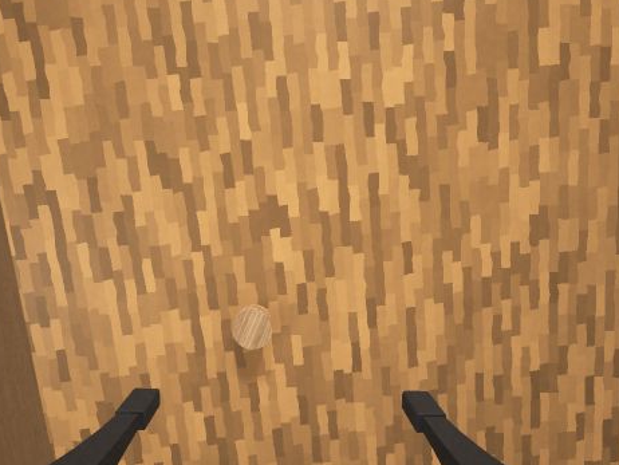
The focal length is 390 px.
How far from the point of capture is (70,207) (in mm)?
399

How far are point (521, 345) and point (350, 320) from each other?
7.99 inches

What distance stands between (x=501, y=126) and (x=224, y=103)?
0.295 metres

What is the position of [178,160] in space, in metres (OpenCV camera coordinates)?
(-0.139, -0.075, 0.408)

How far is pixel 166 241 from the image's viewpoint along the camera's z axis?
0.412 meters

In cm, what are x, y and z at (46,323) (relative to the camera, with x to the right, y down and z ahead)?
(-29.1, 10.0, 40.4)

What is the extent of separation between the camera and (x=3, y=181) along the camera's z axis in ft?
1.282

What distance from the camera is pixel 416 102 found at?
430 mm

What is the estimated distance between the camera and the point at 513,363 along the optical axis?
46.3cm

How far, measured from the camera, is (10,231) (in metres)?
0.394

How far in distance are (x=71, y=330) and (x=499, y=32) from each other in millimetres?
554

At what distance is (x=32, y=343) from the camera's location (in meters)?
0.404

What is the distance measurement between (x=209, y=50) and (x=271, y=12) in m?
0.072

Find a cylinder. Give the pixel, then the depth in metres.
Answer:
(252, 327), 0.399 metres

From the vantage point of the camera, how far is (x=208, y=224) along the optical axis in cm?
41.6
